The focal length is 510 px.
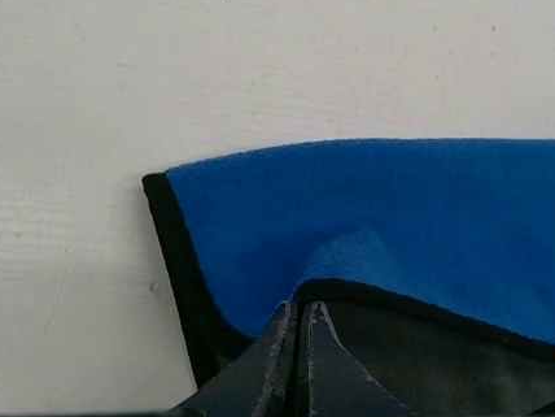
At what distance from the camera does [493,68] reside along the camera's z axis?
0.290 meters

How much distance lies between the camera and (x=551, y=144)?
261mm

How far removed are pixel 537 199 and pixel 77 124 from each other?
0.220m

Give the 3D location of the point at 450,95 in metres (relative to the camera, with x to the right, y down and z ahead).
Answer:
(0.097, -0.063, 0.276)

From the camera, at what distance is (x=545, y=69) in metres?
0.304

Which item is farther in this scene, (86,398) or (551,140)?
(551,140)

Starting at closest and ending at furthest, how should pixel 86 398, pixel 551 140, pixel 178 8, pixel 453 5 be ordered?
pixel 86 398
pixel 178 8
pixel 551 140
pixel 453 5

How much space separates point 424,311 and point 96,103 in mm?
166

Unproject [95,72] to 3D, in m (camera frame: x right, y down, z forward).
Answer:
(-0.076, -0.057, 0.222)

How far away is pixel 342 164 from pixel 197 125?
6.6 cm

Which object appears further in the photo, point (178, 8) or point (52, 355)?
point (178, 8)

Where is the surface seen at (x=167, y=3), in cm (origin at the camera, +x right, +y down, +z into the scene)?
(-4.9, -9.3, 23.9)

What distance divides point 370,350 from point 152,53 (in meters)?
0.162

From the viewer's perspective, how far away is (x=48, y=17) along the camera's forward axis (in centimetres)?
22.2

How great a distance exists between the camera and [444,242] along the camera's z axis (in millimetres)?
231

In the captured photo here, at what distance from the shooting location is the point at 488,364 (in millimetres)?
228

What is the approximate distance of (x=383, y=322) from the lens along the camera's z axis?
0.220 metres

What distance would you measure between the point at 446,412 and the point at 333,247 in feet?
0.305

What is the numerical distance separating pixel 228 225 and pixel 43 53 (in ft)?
0.337

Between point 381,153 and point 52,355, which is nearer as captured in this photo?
point 52,355

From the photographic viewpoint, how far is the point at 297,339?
0.368 ft

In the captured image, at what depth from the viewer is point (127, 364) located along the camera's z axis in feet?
0.652

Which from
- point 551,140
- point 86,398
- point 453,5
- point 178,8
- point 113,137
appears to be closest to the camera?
point 86,398
